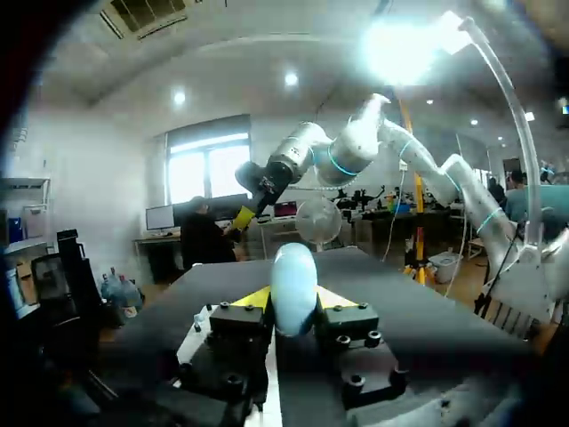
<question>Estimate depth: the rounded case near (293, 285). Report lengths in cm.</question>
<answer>About 9 cm</answer>
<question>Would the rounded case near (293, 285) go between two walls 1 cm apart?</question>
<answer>No</answer>
